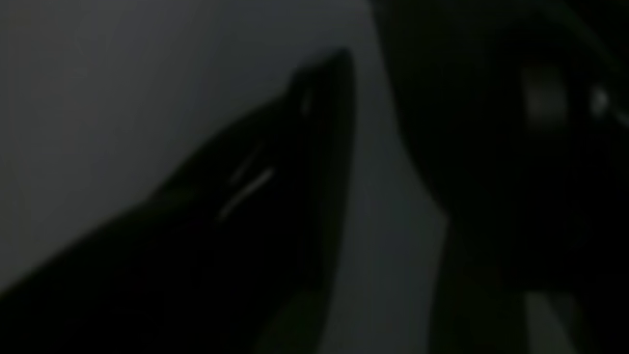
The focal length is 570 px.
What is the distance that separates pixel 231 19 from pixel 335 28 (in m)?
0.019

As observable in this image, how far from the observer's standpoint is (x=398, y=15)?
10.6cm

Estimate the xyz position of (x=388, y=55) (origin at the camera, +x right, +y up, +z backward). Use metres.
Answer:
(0.014, 0.024, -0.108)

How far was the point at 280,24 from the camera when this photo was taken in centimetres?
10.7

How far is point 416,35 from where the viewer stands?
10.6cm

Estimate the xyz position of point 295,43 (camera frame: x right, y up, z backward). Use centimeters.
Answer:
(-0.3, 2.5, -10.8)

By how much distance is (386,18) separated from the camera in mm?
107

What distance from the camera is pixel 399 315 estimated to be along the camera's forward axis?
0.117 metres

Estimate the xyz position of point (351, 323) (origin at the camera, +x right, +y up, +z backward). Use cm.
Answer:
(0.8, -2.9, -11.6)

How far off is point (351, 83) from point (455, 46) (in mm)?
21

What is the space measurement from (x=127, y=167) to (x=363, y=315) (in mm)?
52

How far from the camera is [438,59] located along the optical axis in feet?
0.348

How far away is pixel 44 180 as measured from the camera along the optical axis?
10.6 centimetres

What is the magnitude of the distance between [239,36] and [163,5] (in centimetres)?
1.4

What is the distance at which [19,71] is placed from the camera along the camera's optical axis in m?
0.105

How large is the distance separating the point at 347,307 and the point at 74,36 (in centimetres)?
6.9

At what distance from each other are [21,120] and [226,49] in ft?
0.114

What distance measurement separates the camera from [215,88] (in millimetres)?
107
